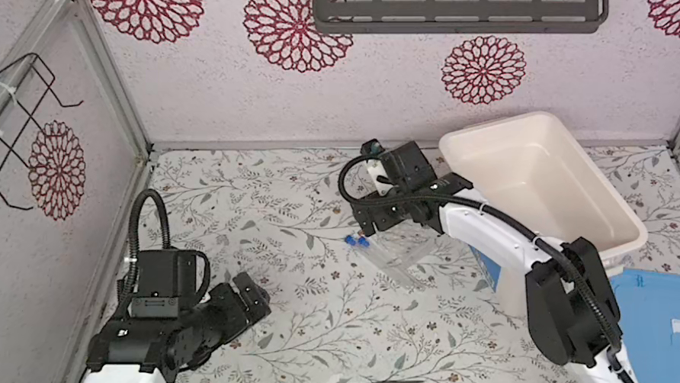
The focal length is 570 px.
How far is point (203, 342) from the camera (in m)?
0.67
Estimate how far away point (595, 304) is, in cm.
65.9
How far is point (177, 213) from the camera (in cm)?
112.8
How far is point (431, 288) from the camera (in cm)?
101.9
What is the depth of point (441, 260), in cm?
105.2
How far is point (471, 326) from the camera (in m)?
0.97
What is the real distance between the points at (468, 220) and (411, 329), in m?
0.30
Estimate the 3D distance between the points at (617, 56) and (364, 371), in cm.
77.6
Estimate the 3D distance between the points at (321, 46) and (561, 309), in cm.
70.8
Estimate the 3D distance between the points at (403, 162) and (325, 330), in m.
0.33
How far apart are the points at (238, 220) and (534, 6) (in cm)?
66.7
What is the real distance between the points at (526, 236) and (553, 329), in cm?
11.6
